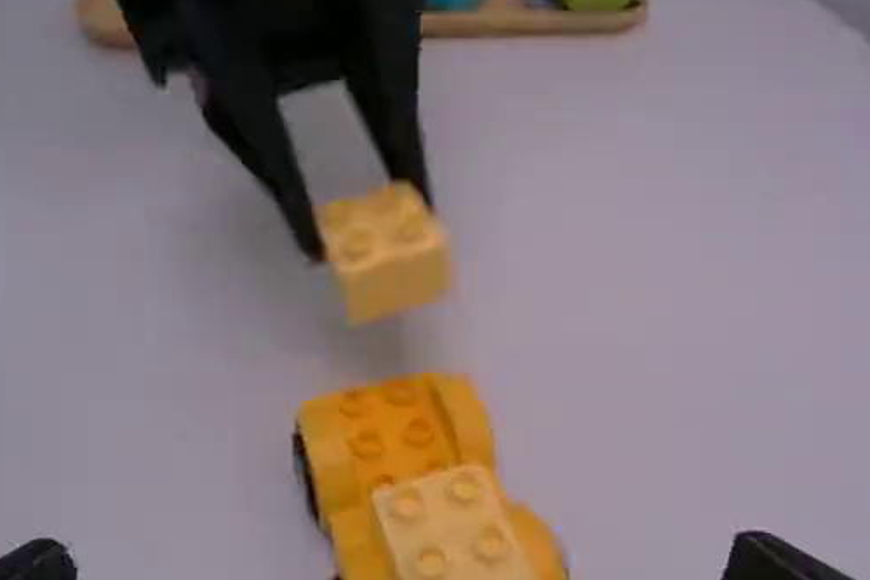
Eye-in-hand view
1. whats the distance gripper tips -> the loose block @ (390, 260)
Around 10.7 centimetres, I'd say.
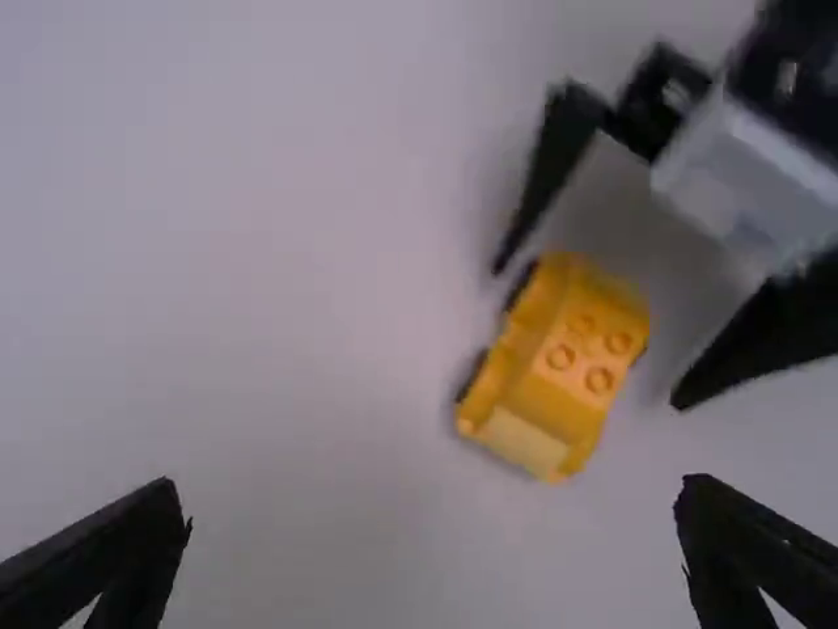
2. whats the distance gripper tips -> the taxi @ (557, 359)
Around 13.3 centimetres, I'd say.
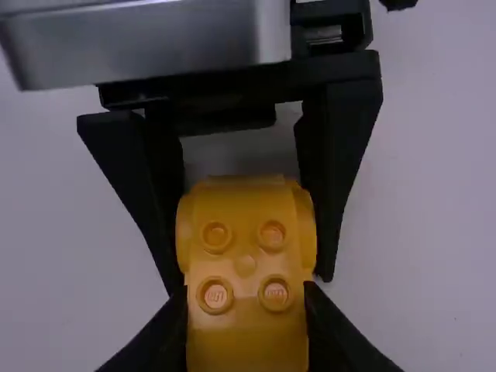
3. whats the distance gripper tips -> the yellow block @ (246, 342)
Around 1.6 centimetres, I'd say.
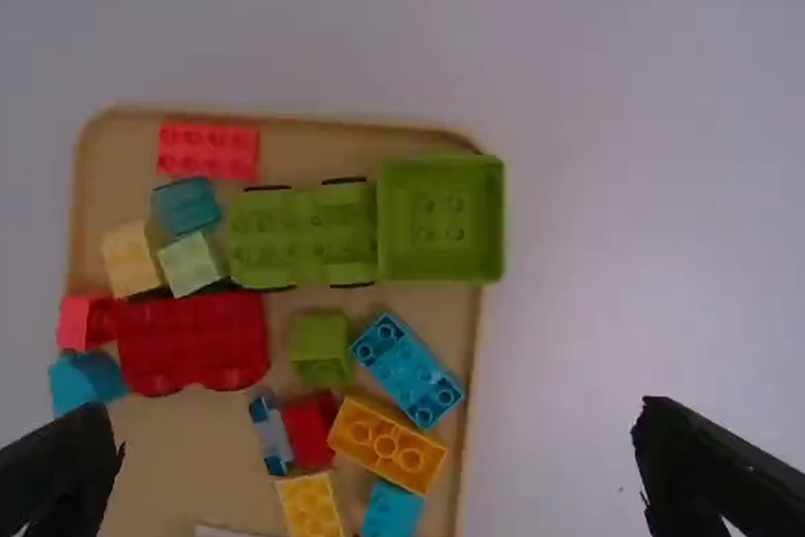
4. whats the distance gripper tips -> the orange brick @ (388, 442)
Around 22.5 centimetres, I'd say.
